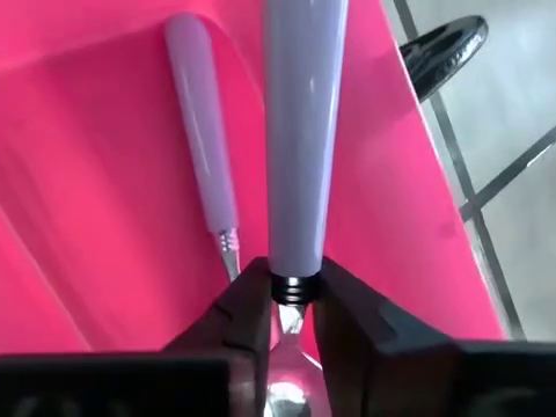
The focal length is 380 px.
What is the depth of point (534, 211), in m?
2.040
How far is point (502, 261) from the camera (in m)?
1.876
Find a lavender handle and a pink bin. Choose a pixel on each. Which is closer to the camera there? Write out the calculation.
Lavender handle: pixel (304, 22), depth ~ 6.8 cm
Pink bin: pixel (42, 214), depth ~ 12.6 cm
Compare the depths: 6.8 < 12.6
Closer to the camera: lavender handle
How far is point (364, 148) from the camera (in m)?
0.145
